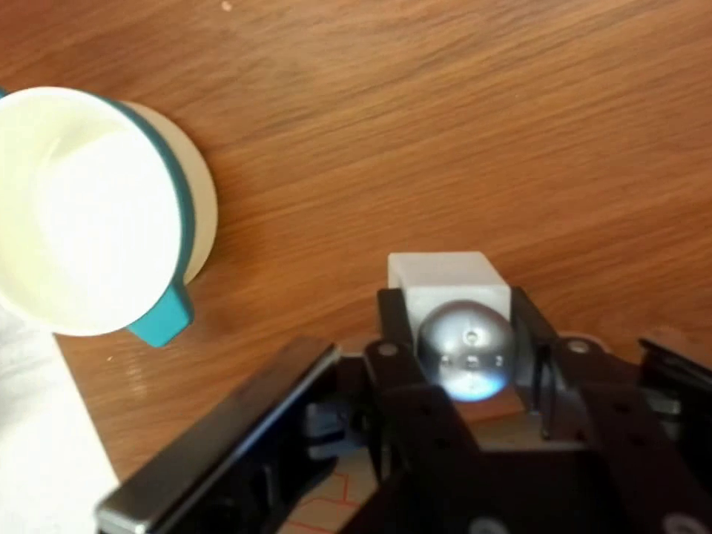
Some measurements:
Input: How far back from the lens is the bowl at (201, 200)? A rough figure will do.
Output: 30 cm
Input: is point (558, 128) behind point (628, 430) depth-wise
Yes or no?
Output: yes
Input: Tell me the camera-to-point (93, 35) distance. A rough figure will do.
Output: 31 cm
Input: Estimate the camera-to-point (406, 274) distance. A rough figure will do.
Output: 17 cm
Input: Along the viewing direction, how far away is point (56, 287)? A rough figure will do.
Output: 32 cm
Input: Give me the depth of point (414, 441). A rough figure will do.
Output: 9 cm
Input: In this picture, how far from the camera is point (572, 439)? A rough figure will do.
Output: 9 cm
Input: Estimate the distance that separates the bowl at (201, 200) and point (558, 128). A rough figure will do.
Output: 19 cm
